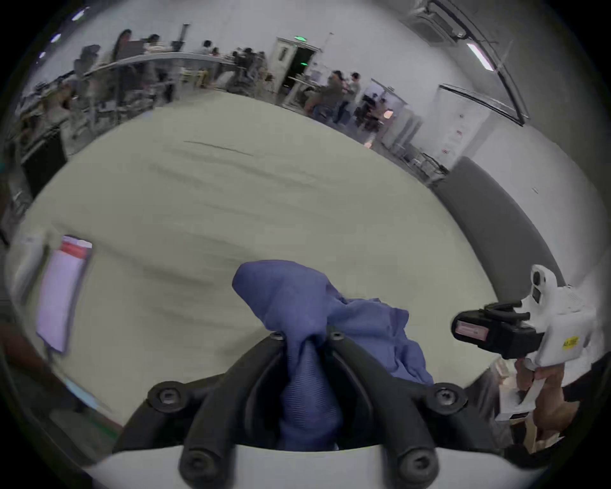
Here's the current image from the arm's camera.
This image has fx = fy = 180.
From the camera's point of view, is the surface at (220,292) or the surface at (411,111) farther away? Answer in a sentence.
Of the surface at (411,111) and the surface at (220,292), the camera is farther from the surface at (411,111).

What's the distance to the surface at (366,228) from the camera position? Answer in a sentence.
From the lens, the surface at (366,228) is about 42 centimeters away.

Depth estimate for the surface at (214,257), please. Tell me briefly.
The depth of the surface at (214,257) is 22 centimeters.

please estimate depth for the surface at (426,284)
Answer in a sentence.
From the viewpoint of this photo, the surface at (426,284) is 40 centimeters away.

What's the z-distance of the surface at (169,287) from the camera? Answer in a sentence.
The estimated depth of the surface at (169,287) from the camera is 17 centimeters.

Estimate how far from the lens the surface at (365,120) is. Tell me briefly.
The surface at (365,120) sits 582 centimeters from the camera.

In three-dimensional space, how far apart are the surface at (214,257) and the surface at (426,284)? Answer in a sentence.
Taking depth into account, the surface at (214,257) and the surface at (426,284) are 48 centimeters apart.

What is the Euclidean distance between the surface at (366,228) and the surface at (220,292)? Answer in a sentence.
The direct distance between the surface at (366,228) and the surface at (220,292) works out to 35 centimeters.

